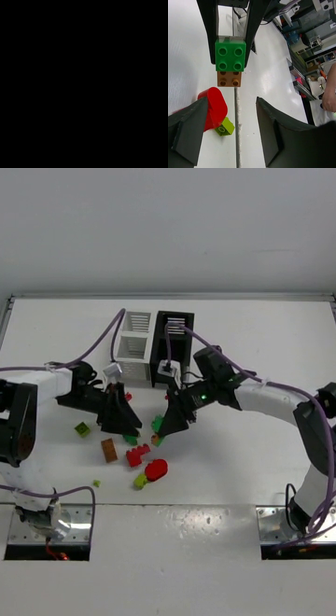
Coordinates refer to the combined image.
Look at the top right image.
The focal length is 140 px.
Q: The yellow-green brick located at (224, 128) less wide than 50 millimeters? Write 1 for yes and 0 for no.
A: 1
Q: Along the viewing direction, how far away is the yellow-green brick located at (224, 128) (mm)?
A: Roughly 261 millimeters
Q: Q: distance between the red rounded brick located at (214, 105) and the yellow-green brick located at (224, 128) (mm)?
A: Roughly 49 millimeters
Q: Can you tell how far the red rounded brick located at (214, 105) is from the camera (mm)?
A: Roughly 255 millimeters
